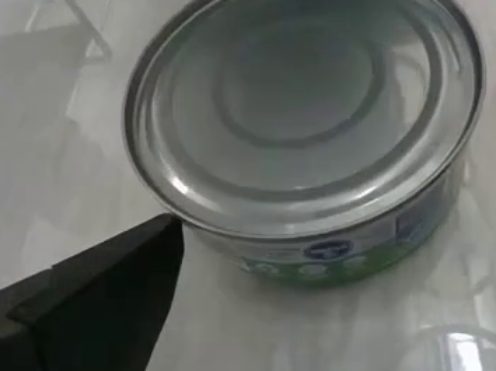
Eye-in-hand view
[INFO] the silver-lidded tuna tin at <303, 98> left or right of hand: Left
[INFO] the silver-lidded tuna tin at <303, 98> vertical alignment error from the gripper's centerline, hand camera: 34 millimetres up
